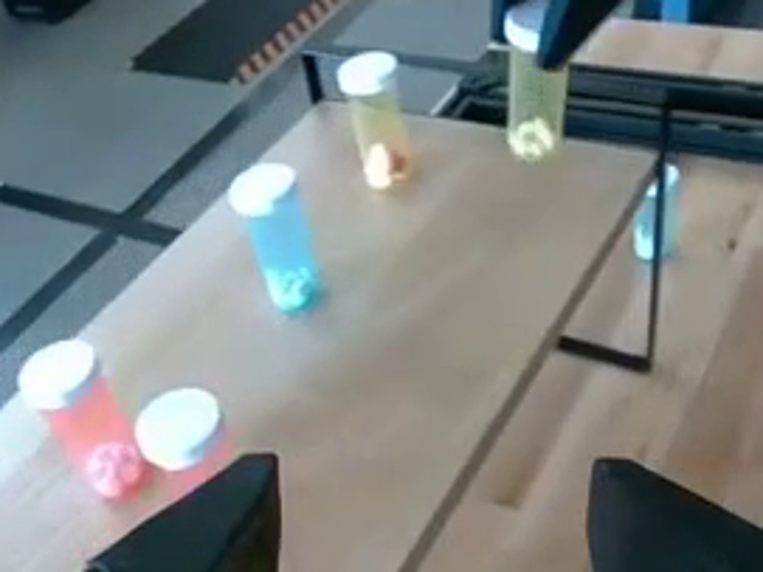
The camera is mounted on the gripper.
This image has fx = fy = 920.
1. Which border of the image, left or right, is nearer to the white cap near (178,424)?
left
2. To fix the centring error on the white cap near (178,424), should the camera be rotated right or left?
left
